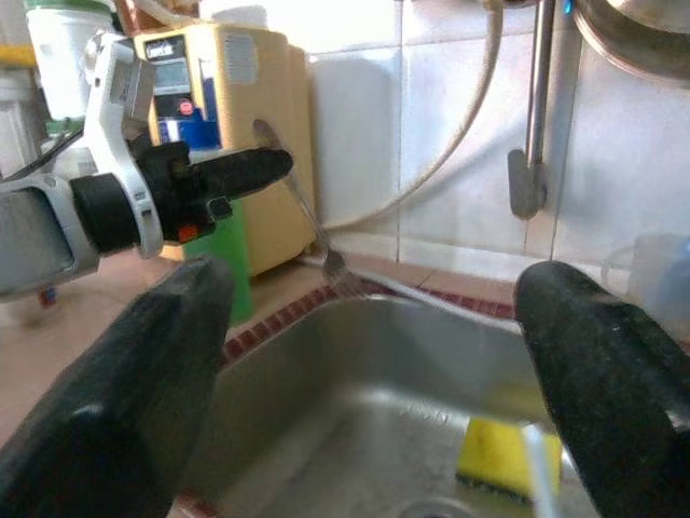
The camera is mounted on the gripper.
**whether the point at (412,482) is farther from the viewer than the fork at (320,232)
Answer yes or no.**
no

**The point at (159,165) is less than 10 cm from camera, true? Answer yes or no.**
no

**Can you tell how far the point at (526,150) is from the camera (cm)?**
45.2 cm

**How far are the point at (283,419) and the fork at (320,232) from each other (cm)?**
27.0 cm

